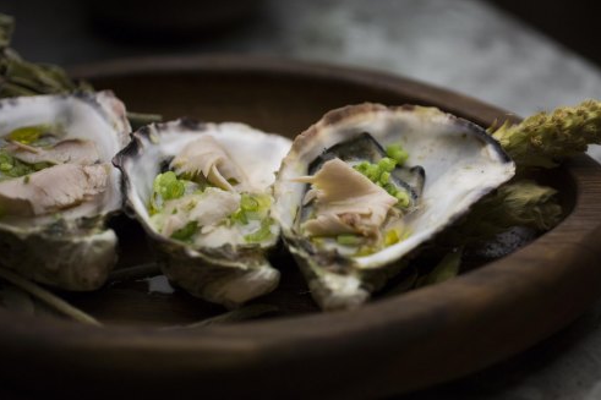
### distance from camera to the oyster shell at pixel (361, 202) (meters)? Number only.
0.396

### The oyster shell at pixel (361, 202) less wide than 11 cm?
yes

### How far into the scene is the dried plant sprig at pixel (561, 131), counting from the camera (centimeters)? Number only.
41.5

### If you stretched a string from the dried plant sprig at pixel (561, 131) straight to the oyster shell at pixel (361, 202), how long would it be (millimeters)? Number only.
73

